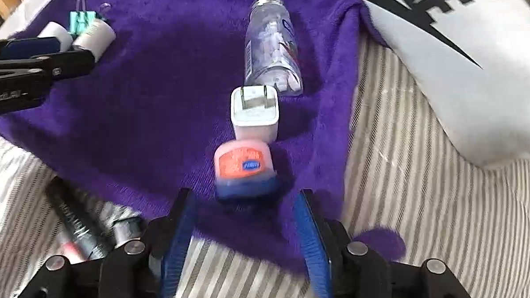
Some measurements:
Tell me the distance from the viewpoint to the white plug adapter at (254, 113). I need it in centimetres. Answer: 15.3 cm
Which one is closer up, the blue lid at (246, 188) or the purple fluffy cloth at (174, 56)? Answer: The blue lid
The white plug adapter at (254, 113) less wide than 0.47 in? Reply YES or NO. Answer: NO
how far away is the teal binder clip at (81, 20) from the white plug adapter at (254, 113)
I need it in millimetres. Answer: 220 mm
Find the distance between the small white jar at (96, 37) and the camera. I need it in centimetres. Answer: 20.5 cm
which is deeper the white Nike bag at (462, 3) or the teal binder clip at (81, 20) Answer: The teal binder clip
